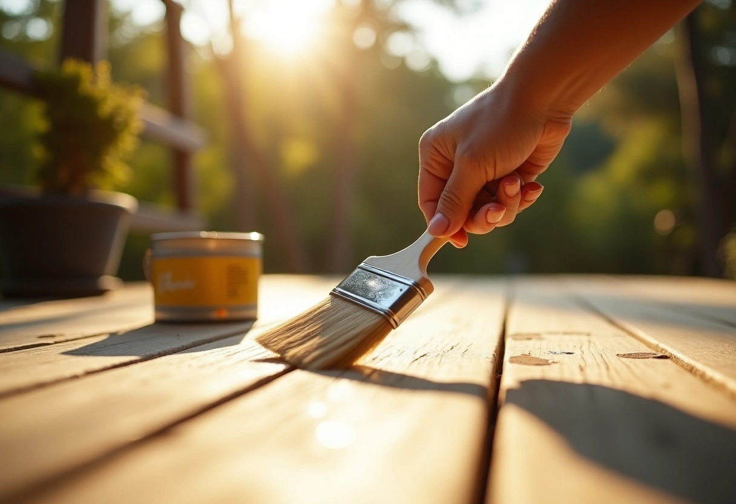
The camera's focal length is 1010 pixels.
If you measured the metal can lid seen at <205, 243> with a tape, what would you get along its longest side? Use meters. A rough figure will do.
0.10 m

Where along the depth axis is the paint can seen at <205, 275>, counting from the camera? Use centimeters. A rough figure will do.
91 cm

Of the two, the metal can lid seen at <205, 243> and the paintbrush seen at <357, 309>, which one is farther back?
the metal can lid

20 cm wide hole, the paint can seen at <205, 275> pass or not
yes

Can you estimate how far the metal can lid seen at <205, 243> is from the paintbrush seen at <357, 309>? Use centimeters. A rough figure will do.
22 cm

